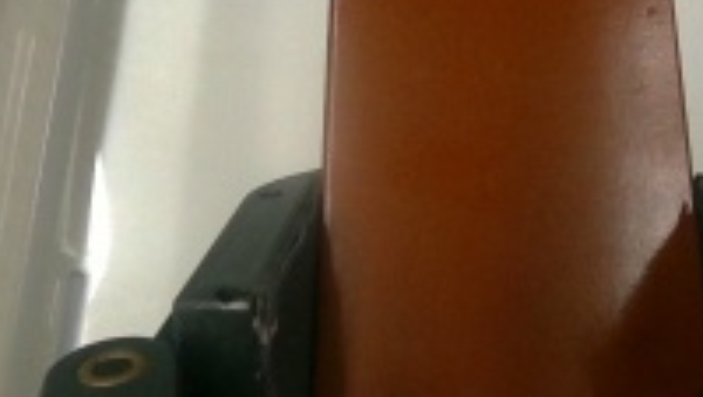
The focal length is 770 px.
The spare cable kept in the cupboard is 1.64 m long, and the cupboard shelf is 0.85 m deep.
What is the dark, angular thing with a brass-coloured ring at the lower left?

It looks like part of the gripper that the camera is mounted on.

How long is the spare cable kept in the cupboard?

1.64 m

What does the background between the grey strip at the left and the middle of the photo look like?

It is a plain, pale whitish surface.

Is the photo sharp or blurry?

Somewhat blurry

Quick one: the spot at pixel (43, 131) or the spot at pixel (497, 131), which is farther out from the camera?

spot at pixel (43, 131)

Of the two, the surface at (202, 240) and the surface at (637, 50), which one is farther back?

surface at (202, 240)

